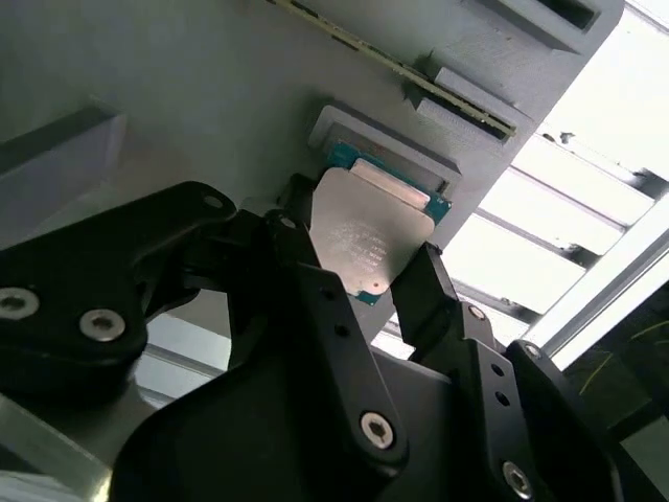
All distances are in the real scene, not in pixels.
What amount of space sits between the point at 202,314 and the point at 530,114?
175mm

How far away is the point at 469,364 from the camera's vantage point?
91 millimetres

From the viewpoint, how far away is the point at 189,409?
0.061m

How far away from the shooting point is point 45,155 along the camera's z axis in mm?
123

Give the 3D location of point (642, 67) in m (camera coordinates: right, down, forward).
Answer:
(0.112, -0.066, 0.148)

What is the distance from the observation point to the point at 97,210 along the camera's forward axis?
7.23 inches

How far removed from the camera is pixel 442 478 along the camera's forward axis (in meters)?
0.067

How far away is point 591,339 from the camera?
0.705ft

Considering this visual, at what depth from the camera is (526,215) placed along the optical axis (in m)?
0.181

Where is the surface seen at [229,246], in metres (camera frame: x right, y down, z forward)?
(-0.026, -0.001, 0.102)

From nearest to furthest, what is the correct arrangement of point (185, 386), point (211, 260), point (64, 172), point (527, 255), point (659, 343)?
point (211, 260) < point (64, 172) < point (527, 255) < point (185, 386) < point (659, 343)

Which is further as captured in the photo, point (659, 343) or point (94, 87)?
point (659, 343)

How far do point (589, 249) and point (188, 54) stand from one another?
0.618 feet

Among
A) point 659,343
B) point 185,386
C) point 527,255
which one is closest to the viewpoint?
point 527,255

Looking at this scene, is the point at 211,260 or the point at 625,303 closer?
the point at 211,260

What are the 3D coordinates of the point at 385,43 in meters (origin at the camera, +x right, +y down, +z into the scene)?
(0.018, -0.071, 0.142)

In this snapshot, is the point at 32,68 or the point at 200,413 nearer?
the point at 200,413

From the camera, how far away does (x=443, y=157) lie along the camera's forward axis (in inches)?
6.29

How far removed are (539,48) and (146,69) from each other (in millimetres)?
140

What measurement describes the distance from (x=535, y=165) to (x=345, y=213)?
88mm

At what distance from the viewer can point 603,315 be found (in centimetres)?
20.6

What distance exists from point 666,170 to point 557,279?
0.062 meters
